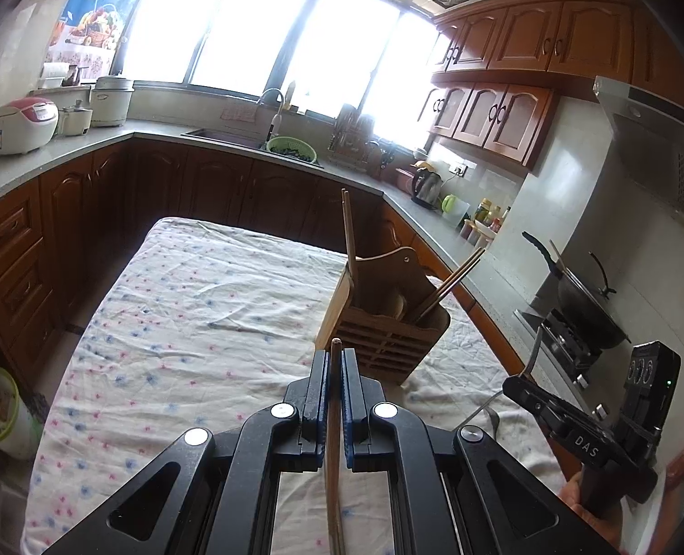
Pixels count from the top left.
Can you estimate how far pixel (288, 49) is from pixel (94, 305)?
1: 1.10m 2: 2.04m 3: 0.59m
2
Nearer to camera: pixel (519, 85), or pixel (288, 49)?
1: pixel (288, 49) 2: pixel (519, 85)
2
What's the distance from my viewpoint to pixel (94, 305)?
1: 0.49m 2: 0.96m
2
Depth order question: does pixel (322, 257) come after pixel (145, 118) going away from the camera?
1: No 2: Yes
1
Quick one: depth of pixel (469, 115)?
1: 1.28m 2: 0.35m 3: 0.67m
1
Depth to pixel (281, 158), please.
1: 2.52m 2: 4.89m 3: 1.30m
3
